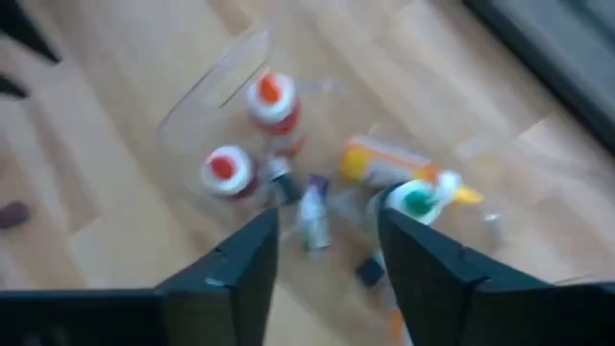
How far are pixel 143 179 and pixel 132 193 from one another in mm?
17

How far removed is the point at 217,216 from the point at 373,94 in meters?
0.19

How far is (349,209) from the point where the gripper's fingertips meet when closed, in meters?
0.18

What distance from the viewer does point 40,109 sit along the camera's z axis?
0.31 meters

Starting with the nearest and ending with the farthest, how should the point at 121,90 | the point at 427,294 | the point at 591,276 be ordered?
the point at 427,294
the point at 591,276
the point at 121,90

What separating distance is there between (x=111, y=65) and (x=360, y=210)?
291 millimetres

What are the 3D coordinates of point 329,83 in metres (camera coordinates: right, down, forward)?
(0.023, -0.088, 0.308)

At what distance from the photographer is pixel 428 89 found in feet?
0.99

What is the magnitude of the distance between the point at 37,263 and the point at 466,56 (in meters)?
0.45

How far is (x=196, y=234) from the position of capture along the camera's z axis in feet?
0.93

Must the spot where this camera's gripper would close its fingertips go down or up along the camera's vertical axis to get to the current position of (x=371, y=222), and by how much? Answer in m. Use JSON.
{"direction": "down", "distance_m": 0.026}

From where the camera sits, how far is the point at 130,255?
0.28m

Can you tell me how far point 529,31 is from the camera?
11.69 inches

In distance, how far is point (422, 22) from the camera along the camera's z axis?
317mm

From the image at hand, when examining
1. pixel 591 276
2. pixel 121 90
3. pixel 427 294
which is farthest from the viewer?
pixel 121 90

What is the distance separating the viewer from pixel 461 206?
0.28 metres

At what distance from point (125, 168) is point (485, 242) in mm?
338

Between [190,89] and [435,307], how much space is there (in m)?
0.30

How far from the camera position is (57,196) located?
0.29 m

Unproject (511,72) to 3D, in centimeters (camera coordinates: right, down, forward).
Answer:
(20.1, -9.8, 30.3)

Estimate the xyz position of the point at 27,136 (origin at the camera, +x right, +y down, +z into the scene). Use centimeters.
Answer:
(-27.7, -3.6, 30.9)

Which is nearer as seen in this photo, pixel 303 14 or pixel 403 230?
pixel 403 230

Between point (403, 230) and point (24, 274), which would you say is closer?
point (403, 230)

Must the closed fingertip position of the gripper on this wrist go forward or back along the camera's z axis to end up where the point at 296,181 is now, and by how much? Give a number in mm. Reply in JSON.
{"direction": "forward", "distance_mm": 180}

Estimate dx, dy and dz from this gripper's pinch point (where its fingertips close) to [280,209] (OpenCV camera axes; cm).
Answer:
(-3.4, 1.4, 17.6)

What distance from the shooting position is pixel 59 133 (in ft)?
1.01

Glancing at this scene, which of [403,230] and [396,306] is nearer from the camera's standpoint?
[403,230]
